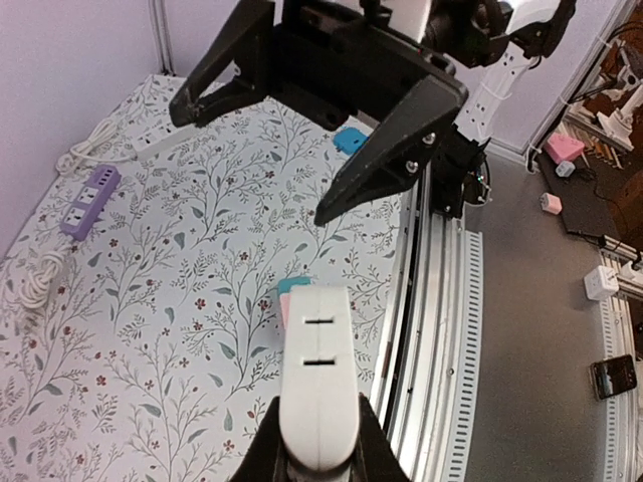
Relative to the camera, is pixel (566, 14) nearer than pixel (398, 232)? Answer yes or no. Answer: Yes.
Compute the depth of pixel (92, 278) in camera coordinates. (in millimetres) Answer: 482 millimetres.
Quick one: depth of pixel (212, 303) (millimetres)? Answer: 493 millimetres.
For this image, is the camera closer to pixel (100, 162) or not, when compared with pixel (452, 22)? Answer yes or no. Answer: No.
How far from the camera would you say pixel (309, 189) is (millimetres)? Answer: 632 millimetres.
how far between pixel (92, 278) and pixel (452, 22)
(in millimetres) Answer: 592 millimetres.
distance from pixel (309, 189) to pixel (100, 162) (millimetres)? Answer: 444 millimetres.
